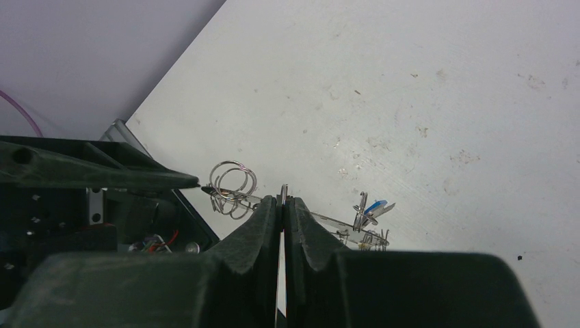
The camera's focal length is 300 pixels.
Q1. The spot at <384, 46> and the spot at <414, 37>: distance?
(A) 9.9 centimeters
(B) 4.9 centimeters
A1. B

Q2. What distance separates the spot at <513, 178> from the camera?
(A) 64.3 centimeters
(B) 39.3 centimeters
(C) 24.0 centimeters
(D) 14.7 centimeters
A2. B

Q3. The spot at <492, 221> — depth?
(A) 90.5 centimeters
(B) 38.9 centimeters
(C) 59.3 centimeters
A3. B

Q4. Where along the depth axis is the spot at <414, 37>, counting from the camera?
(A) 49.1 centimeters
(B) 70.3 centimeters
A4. A

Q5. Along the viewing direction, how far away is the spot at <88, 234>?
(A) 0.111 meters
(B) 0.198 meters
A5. B

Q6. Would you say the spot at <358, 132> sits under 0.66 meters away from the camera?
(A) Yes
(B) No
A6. A

